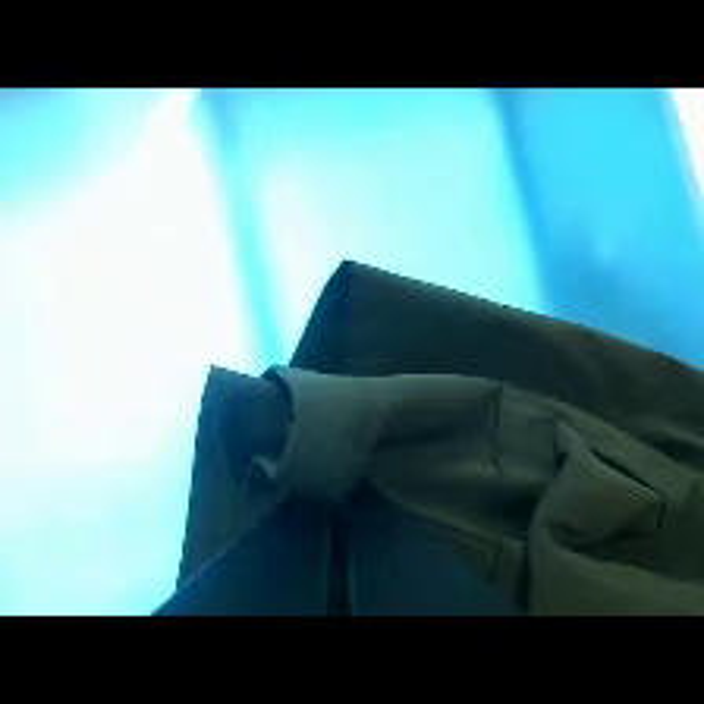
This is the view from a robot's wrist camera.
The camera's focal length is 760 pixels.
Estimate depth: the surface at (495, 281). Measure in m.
0.343
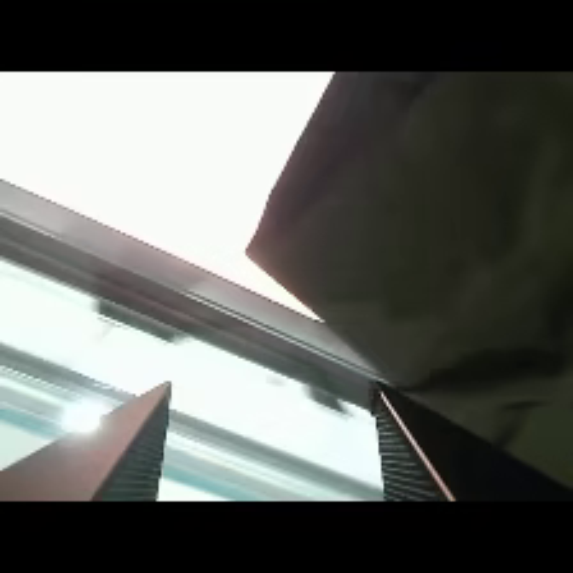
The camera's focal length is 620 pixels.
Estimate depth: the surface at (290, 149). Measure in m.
0.220
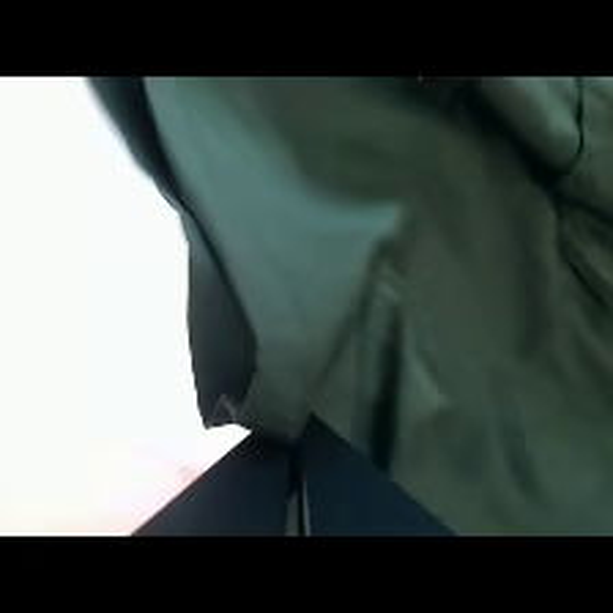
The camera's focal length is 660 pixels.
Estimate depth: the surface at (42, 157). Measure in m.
0.292
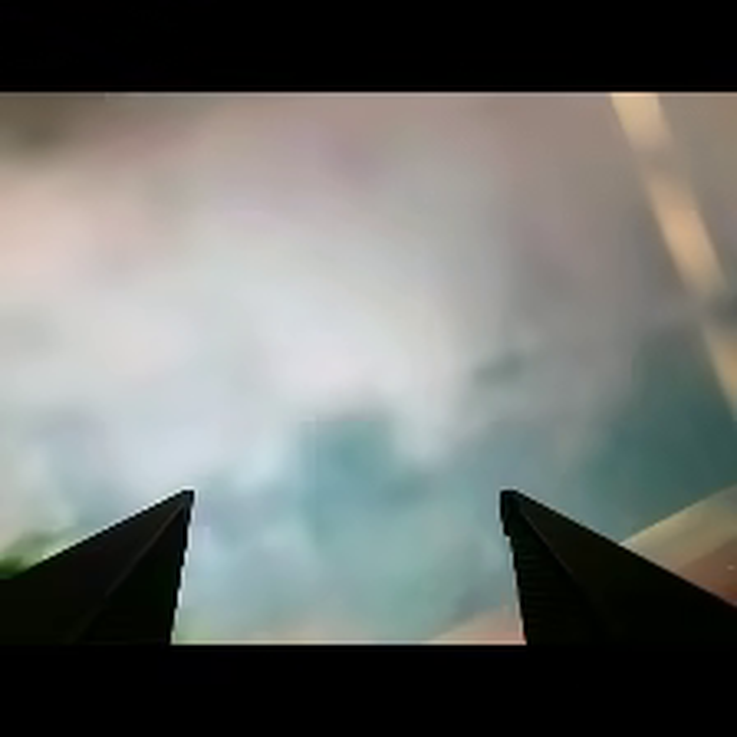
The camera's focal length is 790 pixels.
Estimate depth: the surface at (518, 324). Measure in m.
0.423
